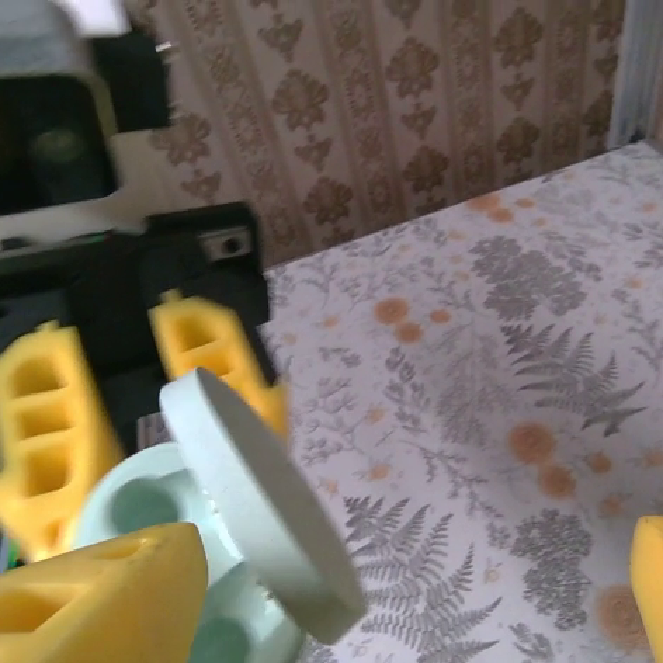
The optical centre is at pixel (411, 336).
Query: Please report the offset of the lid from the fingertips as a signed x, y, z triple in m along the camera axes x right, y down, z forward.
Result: [-0.022, -0.007, -0.009]
